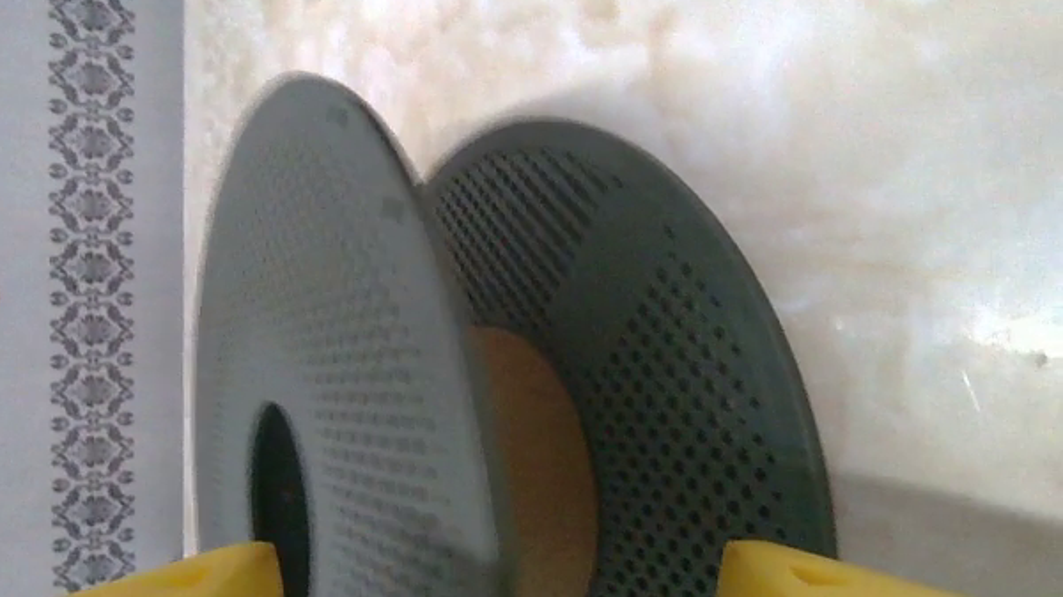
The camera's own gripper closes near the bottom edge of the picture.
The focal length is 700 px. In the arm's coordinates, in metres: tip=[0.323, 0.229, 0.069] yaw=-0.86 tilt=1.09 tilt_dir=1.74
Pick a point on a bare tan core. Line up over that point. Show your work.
Bare tan core: pixel (541, 502)
Going straight down, the gripper lands at: (501, 577)
Gap right in the image ≈ -0.050 m (measured in the arm's xy plane; from this camera angle, the point appears right of the landing spot)
Gap up in the image ≈ -0.006 m (measured in the arm's xy plane; from this camera angle, the point appears above the landing spot)
Image right, in the arm's axes = (cos(yaw), sin(yaw)) = (cos(-0.86), sin(-0.86)) = (0.652, -0.758)
Image up, in the arm's axes = (-sin(yaw), cos(yaw)) = (0.758, 0.652)
Move = gap right · image right + gap up · image up = -0.050 · (0.652, -0.758) + (-0.006) · (0.758, 0.652) = (-0.037, 0.034) m
New position = tip + move = (0.323, 0.229) + (-0.037, 0.034) = (0.286, 0.263) m
Length of the move = √((-0.037)² + 0.034²) = 0.050 m
Lined up already (within 0.02 m)? 0.050 ≥ 0.02, so no
